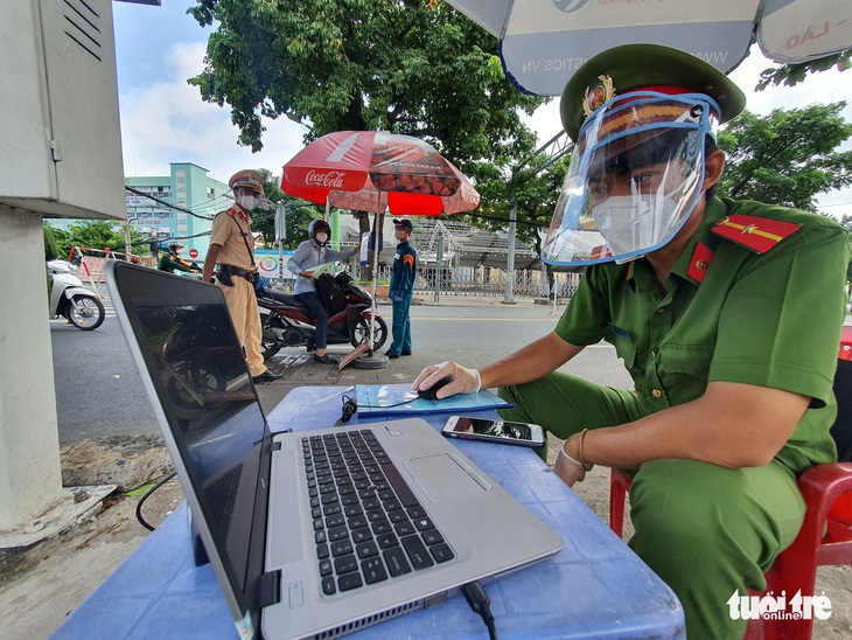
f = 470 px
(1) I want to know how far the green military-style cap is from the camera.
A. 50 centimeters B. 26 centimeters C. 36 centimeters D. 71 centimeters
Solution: D
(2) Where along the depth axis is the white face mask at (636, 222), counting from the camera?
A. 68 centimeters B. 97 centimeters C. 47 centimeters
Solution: A
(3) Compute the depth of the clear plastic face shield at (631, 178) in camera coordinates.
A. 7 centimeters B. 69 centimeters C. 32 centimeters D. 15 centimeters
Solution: B
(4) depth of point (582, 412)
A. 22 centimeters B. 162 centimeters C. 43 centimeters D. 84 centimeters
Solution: D
